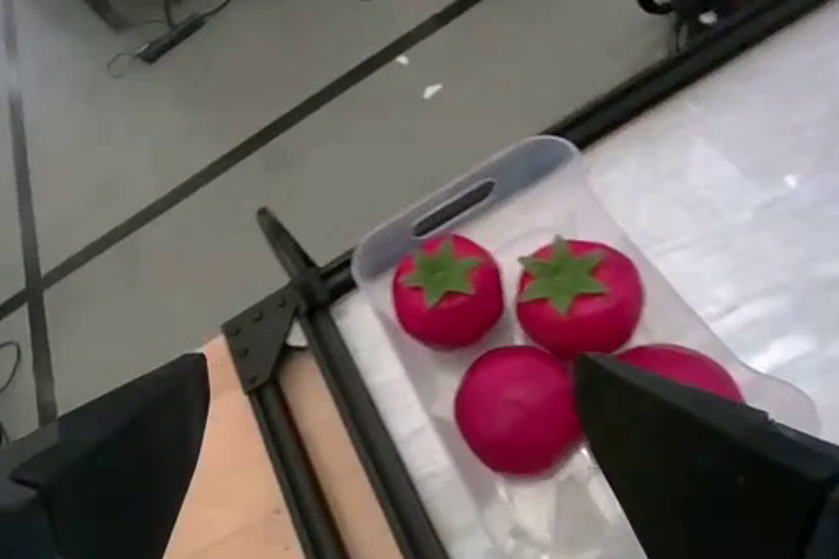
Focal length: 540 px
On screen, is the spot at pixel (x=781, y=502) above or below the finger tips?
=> below
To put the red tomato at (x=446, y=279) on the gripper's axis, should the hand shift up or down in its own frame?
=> down
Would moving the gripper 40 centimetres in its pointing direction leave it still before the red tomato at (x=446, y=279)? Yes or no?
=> no
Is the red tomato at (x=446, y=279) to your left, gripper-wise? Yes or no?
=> no
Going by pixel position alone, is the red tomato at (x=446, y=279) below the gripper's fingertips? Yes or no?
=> no
